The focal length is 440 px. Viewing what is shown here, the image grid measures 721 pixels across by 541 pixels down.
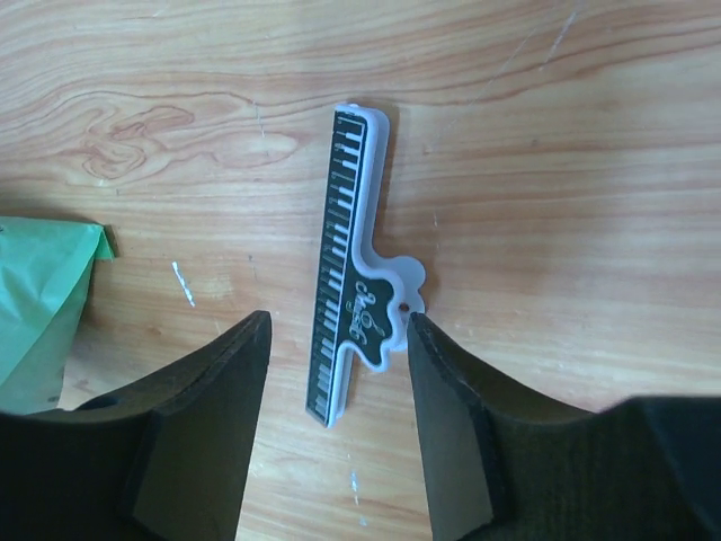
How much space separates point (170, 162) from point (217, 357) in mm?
133

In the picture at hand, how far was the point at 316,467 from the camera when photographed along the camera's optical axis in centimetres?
24.9

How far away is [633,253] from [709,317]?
0.03 m

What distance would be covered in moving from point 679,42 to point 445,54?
6.3 cm

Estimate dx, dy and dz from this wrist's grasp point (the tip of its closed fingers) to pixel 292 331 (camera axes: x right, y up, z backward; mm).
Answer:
(-25, -12, -65)

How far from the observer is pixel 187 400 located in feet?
0.26

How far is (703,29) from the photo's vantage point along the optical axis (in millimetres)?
114

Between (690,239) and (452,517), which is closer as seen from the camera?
(452,517)

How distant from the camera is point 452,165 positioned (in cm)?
15.3

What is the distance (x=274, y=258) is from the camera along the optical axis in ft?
0.66

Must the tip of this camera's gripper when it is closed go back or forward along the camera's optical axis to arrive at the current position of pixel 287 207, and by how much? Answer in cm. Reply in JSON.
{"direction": "forward", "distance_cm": 3.8}

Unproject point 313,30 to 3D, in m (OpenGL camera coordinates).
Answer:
(-0.015, 0.083, -0.153)

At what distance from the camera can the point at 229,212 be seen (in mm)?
200

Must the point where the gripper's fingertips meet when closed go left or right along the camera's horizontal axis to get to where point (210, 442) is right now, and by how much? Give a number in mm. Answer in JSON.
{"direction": "left", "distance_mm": 25}

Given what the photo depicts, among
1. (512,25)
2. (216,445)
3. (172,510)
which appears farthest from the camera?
(512,25)

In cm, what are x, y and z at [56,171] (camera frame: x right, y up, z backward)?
(-16.4, 5.2, -23.6)

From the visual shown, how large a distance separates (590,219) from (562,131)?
0.03 metres

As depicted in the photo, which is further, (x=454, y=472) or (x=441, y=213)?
(x=441, y=213)

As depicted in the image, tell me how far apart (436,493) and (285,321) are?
12.6cm

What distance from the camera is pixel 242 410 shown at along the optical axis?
116mm

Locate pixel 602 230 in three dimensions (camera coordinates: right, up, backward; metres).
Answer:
(0.080, 0.012, -0.143)

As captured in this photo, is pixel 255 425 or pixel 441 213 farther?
pixel 441 213

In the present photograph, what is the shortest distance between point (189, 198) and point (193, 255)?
30 millimetres

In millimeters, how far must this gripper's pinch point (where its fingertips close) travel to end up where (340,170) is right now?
56

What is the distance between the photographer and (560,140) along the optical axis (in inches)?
5.40

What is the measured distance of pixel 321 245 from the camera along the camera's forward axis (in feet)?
0.59

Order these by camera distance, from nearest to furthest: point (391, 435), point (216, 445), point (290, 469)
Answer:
point (216, 445) → point (391, 435) → point (290, 469)
